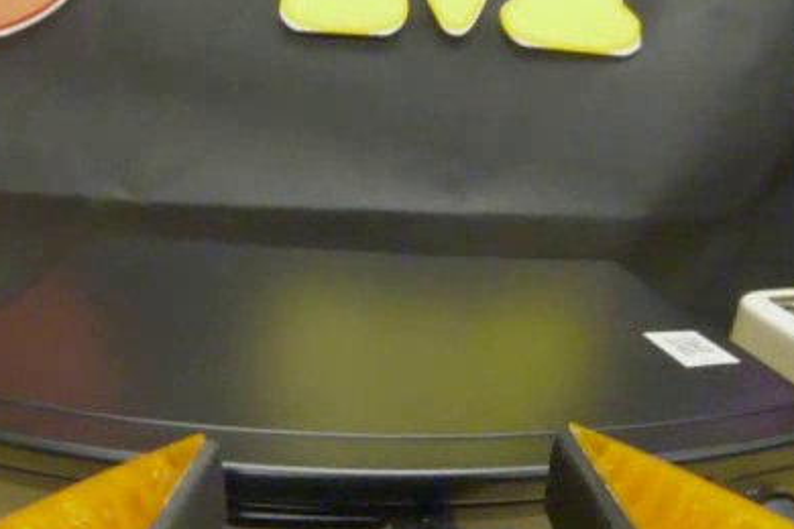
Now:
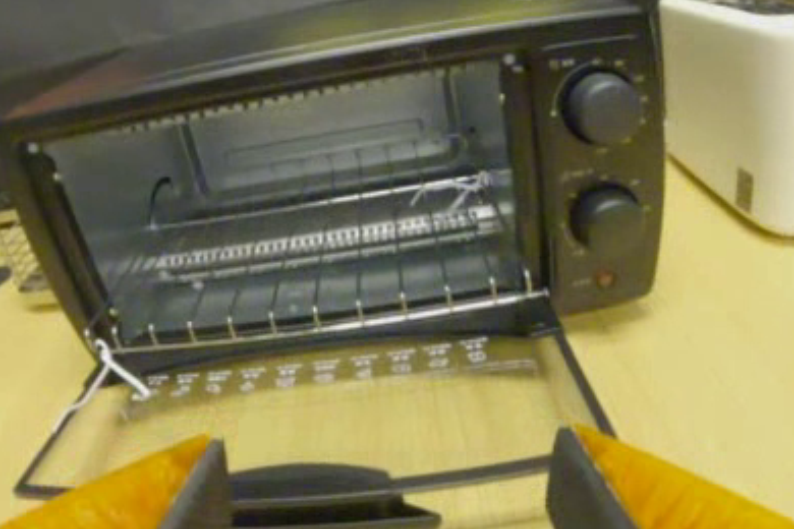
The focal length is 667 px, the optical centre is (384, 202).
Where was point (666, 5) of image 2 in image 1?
[751, 309]
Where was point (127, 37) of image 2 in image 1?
[81, 180]
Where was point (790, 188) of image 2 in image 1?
out of view
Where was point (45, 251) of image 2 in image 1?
out of view
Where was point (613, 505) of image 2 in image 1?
on the gripper
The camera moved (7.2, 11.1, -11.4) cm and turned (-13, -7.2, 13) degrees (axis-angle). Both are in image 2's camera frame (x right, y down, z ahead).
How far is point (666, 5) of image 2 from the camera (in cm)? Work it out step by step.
Match in image 1: (751, 309)
Lens distortion: too large to triangulate
Depth ≈ 46.5 cm
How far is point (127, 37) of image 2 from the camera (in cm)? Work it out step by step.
Match in image 1: (81, 180)
Lens distortion: too large to triangulate
Depth ≈ 65.4 cm
